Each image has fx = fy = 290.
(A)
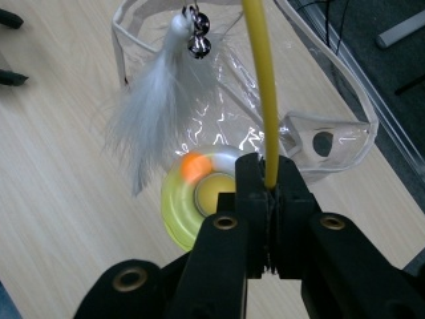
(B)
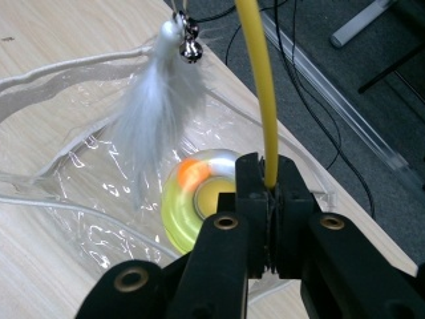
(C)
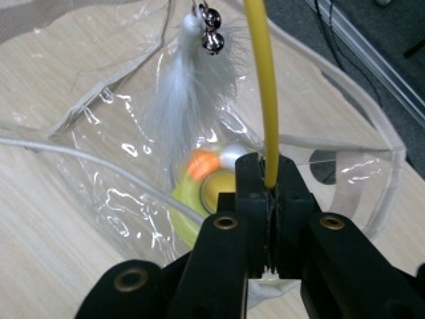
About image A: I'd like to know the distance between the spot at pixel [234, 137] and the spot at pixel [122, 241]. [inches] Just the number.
9.2

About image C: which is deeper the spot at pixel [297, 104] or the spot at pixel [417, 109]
spot at pixel [417, 109]

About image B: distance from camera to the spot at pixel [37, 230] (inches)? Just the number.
14.9

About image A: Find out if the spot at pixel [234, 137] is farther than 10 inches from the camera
yep

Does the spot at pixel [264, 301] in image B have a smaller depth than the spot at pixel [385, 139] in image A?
yep

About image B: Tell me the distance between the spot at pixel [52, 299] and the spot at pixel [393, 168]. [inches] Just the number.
51.4

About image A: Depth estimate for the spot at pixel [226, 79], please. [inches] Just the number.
19.6

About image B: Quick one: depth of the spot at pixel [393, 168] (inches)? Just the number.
47.4

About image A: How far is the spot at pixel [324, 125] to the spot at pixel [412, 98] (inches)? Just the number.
44.2

